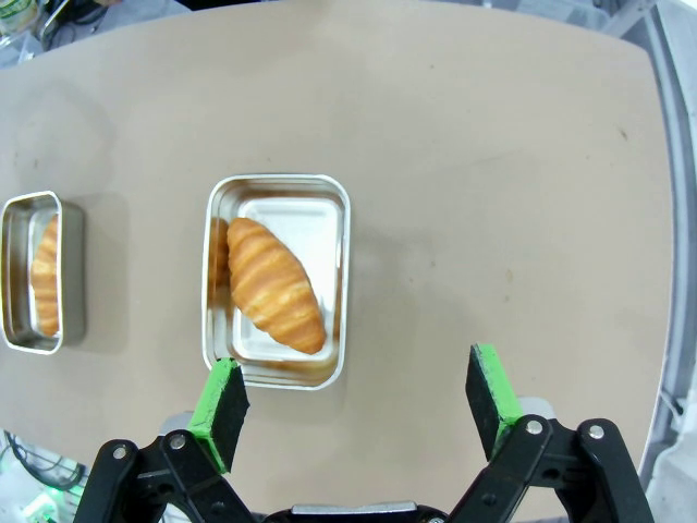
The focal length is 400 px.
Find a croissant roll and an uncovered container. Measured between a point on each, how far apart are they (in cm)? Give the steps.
Croissant roll: at (269, 283), depth ~ 34.7 cm
Uncovered container: at (303, 207), depth ~ 38.4 cm
Gap in the image plane ~ 7.8 cm
Depth gap = 38.4 - 34.7 = 3.7 cm
Distance = sqrt(gap in the image plane**2 + depth gap**2) = sqrt(7.8**2 + 3.7**2) = 8.6 cm
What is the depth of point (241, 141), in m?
0.389
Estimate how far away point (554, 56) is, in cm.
37.2
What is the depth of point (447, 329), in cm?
38.2
